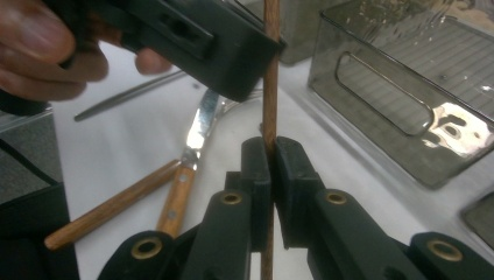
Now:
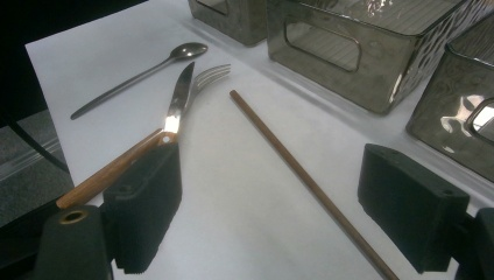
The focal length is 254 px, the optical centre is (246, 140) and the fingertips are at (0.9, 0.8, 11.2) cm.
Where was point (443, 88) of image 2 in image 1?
out of view
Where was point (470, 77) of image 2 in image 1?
out of view
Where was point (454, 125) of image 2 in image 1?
out of view
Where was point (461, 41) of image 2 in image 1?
out of view
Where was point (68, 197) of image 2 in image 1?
[59, 236]
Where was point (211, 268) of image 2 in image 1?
out of view
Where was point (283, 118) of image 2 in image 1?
[318, 169]
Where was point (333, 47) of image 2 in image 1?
[394, 101]
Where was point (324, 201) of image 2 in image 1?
out of view
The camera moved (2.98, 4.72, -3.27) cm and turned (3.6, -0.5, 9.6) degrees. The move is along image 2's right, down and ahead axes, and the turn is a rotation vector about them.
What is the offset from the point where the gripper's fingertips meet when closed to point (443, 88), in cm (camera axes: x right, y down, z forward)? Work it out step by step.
Same point in image 1: out of view, so can't triangulate
Depth by eye ≈ 16.5 cm
Right of the camera ≈ 13.0 cm
Down from the camera ≈ -3.5 cm
Offset = (right, down, depth) − fingertips = (13.0, -3.5, 16.5) − (0.9, 0.8, 11.2) = (12.1, -4.3, 5.3) cm
If I closed now, would that point be between the fingertips? no
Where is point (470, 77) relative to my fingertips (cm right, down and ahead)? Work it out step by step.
Same point in image 1: out of view, so can't triangulate
Depth by eye ≈ 14.9 cm
Right of the camera ≈ 13.3 cm
Down from the camera ≈ -3.8 cm
Offset = (right, down, depth) − fingertips = (13.3, -3.8, 14.9) − (0.9, 0.8, 11.2) = (12.4, -4.6, 3.7) cm
If I closed now, would that point be between the fingertips? no
